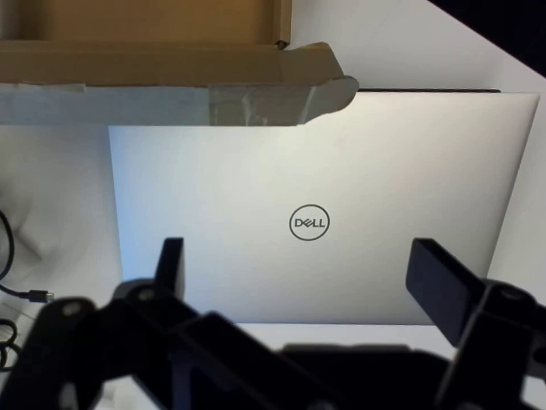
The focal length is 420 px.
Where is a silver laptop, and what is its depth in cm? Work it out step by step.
Pixel: (322, 182)
Opposite edges: (116, 209), (505, 209)
Apparent size = 505 - 116 = 389 px
Physical size ≈ 33.6 cm
Distance from the camera = focal length × physical size / apparent size = 420 × 33.6 / 389 = 36.3 cm
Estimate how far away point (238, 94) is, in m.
0.233
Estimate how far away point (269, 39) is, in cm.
35.6
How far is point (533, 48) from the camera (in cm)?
37.6
